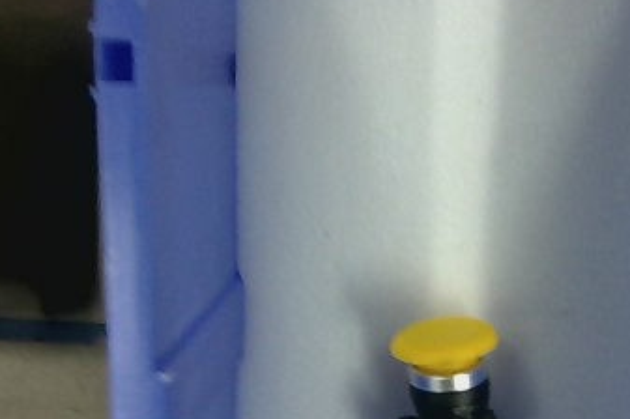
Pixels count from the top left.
distance from the white foam seen at <475, 88> to the yellow button seen at <442, 346> is roughly 4 inches
